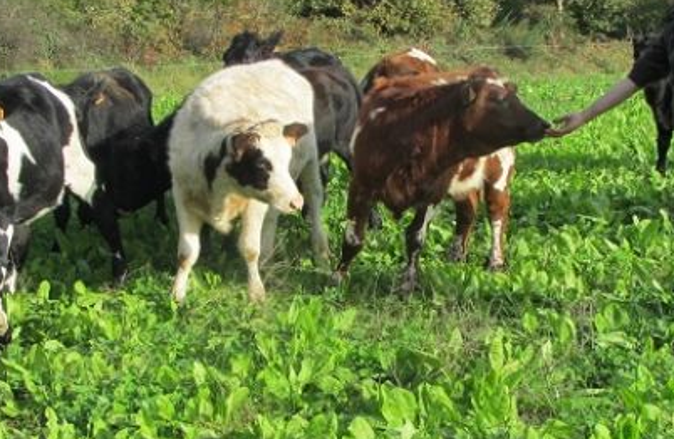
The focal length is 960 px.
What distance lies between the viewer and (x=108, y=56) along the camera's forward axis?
25.4 m

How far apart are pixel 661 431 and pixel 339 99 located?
5752mm

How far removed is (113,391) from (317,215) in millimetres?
3280

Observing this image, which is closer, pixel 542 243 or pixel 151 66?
pixel 542 243

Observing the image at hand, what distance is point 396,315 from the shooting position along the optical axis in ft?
20.4

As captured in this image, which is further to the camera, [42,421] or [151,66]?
[151,66]

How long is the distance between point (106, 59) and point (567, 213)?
62.2 ft

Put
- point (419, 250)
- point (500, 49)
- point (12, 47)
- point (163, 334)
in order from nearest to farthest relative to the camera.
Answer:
1. point (163, 334)
2. point (419, 250)
3. point (12, 47)
4. point (500, 49)

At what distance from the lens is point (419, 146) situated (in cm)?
668

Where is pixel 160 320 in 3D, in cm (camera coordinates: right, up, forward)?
(-115, -66, 633)

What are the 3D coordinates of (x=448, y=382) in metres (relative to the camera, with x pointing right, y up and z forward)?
(0.56, -0.81, 4.74)

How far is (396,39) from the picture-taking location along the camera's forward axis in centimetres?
2857

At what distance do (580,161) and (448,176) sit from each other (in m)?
5.04

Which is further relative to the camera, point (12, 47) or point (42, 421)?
point (12, 47)

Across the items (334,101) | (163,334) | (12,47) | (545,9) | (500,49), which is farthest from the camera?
(545,9)

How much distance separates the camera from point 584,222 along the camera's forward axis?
801cm

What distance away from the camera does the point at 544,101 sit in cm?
1932

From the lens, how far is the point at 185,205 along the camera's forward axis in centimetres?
719

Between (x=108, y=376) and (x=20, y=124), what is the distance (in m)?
2.73

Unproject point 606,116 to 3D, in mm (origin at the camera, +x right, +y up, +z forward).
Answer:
(4377, 1676, 15483)

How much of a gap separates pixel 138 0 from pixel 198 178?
22636 mm

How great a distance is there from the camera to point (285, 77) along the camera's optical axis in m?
8.49

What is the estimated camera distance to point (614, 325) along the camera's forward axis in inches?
209
